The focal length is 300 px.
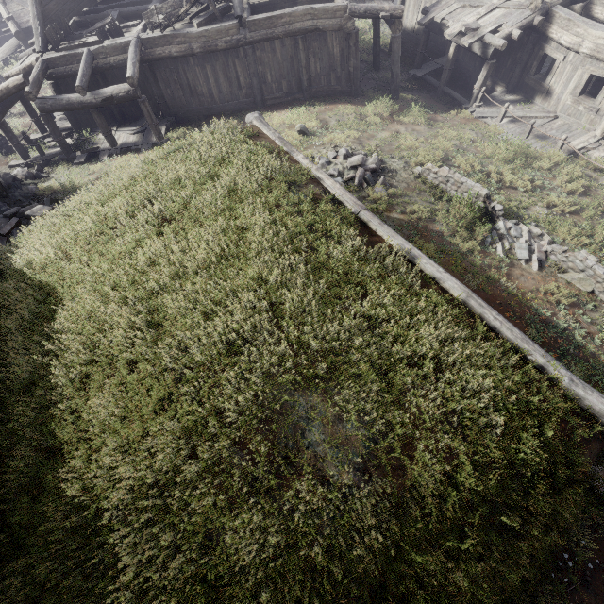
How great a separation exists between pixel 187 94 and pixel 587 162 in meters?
18.2

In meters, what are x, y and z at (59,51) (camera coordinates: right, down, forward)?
(-10.89, -11.27, 13.59)

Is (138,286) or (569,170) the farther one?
(569,170)

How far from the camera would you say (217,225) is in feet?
14.7

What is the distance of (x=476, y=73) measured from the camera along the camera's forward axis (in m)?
16.3

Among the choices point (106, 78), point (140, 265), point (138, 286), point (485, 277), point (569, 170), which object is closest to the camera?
point (138, 286)

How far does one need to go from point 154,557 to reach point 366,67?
23710mm

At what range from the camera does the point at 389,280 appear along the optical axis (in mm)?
3875

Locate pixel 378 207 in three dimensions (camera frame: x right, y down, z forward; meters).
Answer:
(2.44, -3.00, 9.56)

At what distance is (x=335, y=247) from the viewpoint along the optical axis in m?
4.18

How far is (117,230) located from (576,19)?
18682mm

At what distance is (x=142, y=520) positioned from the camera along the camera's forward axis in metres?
2.67

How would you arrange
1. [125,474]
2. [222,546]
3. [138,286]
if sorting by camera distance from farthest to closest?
1. [138,286]
2. [125,474]
3. [222,546]

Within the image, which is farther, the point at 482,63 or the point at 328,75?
the point at 482,63

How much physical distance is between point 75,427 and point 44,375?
34.2 inches

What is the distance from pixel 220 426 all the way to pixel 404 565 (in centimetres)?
209

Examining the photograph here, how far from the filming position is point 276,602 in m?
2.48

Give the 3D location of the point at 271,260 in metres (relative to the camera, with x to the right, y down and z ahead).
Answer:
(-0.40, -0.53, 3.93)

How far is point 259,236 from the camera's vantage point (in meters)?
4.22

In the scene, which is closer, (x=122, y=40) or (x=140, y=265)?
(x=140, y=265)

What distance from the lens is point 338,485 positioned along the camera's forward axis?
280cm

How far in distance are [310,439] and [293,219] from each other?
3.08m

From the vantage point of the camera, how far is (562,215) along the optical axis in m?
10.2
